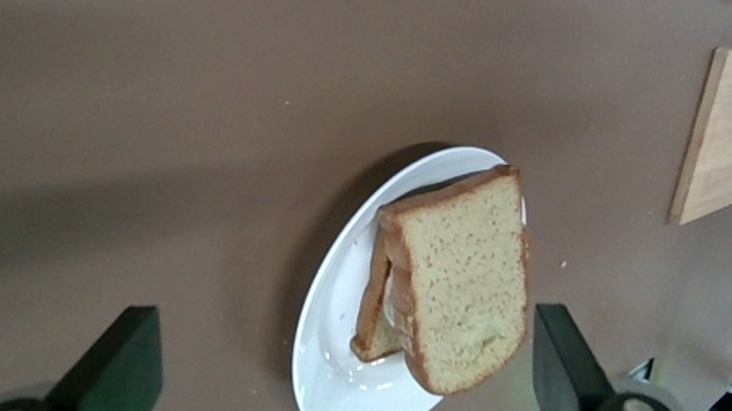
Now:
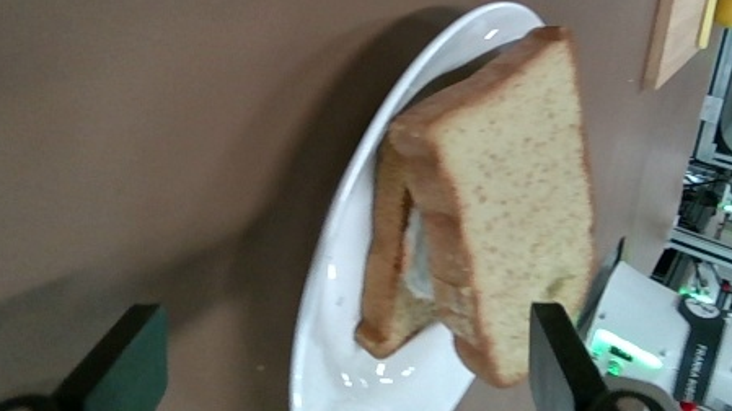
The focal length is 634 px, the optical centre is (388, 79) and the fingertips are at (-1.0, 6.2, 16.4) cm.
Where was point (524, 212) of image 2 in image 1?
[461, 281]
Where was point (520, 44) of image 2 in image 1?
[483, 174]
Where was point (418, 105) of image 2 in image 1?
[398, 201]
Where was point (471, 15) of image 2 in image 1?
[438, 153]
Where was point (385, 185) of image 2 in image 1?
[379, 248]
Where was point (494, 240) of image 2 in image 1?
[435, 293]
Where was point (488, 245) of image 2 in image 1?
[430, 295]
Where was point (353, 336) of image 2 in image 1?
[349, 343]
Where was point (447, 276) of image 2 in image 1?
[401, 308]
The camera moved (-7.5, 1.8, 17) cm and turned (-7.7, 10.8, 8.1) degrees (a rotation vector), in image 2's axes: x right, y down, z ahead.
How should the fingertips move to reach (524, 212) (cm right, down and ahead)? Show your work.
In image 1: (461, 281)
Lens distortion: small
With the camera's turn undone = (461, 281) rotated by (7.7, -10.8, -8.1) degrees = (362, 186)
Disparity in x = 362 - 524 = -162 px
Pixels from centre = 362 - 388 = -26 px
Depth = (focal length * move right - pixels from centre * move ahead) / disparity = (634 * (-7.5) - (-26) * 17) / (-162) = (-4755 - (-442)) / (-162) = -4313 / (-162) = 26.6 cm
Right of the camera = (x - centre x) * depth / focal length = (524 - 388) * 26.6 / 634 = 5.7 cm
Down from the camera = (y - centre y) * depth / focal length = (212 - 79) * 26.6 / 634 = 5.6 cm
From the fingertips = (right, down, depth) - fingertips = (5.7, 5.6, 26.6) - (-1.0, 6.2, 16.4) = (6.7, -0.6, 10.2) cm
Is that point where the fingertips would close? no
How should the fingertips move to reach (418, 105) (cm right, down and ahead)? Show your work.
In image 1: (398, 201)
Lens distortion: small
With the camera's turn undone = (398, 201) rotated by (7.7, -10.8, -8.1) degrees = (290, 121)
Disparity in x = 290 - 418 = -128 px
Pixels from centre = 290 - 388 = -98 px
Depth = (focal length * move right - pixels from centre * move ahead) / disparity = (634 * (-7.5) - (-98) * 17) / (-128) = (-4755 - (-1666)) / (-128) = -3089 / (-128) = 24.1 cm
Right of the camera = (x - centre x) * depth / focal length = (418 - 388) * 24.1 / 634 = 1.1 cm
Down from the camera = (y - centre y) * depth / focal length = (105 - 79) * 24.1 / 634 = 1.0 cm
From the fingertips = (right, down, depth) - fingertips = (1.1, 1.0, 24.1) - (-1.0, 6.2, 16.4) = (2.1, -5.2, 7.7) cm
Is that point where the fingertips would close? no
